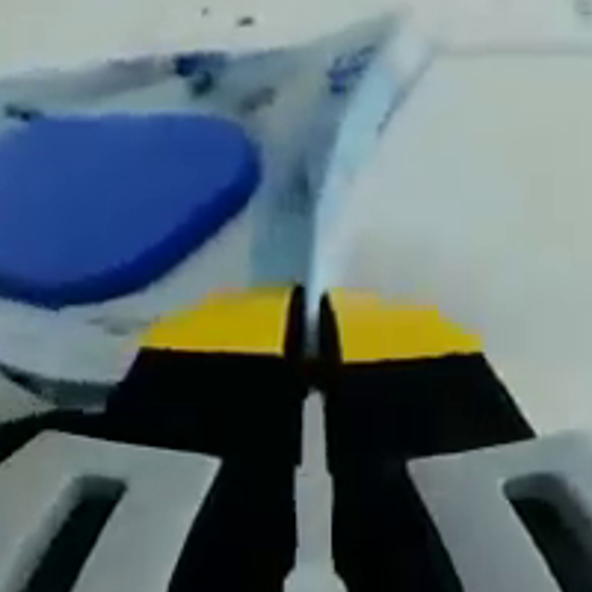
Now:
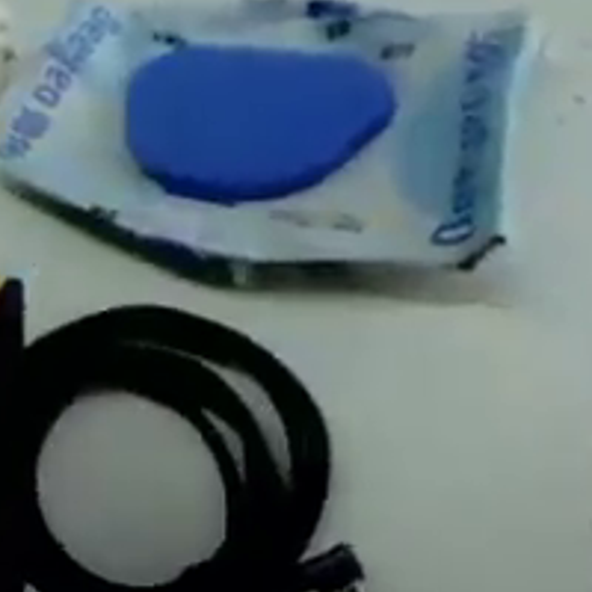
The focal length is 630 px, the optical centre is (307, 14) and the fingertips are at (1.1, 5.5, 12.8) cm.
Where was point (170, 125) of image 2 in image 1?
[5, 214]
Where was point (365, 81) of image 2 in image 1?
[222, 142]
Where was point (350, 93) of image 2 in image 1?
[204, 159]
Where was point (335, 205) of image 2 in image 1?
[173, 301]
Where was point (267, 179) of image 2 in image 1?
[98, 271]
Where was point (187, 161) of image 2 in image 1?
[16, 256]
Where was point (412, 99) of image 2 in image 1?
[274, 160]
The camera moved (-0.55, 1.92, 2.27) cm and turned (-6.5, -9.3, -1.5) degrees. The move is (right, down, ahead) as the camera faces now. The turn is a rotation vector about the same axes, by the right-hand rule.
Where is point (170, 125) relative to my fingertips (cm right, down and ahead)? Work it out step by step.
Match in image 1: (5, 214)
Lens distortion: too large to triangulate
Depth by eye ≈ 22.7 cm
Right of the camera ≈ -5.1 cm
Down from the camera ≈ 4.1 cm
Offset = (right, down, depth) - fingertips = (-5.1, 4.1, 22.7) - (1.1, 5.5, 12.8) = (-6.2, -1.4, 9.9) cm
Would the fingertips close on that exact spot? no
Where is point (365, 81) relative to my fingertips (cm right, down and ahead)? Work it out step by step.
Match in image 1: (222, 142)
Lens distortion: too large to triangulate
Depth by eye ≈ 22.5 cm
Right of the camera = (x - centre x) · depth / focal length = (365 - 307) · 22.5 / 630 = 2.1 cm
Down from the camera = (y - centre y) · depth / focal length = (81 - 14) · 22.5 / 630 = 2.4 cm
Offset = (right, down, depth) - fingertips = (2.1, 2.4, 22.5) - (1.1, 5.5, 12.8) = (1.0, -3.1, 9.7) cm
Would the fingertips close on that exact spot? no
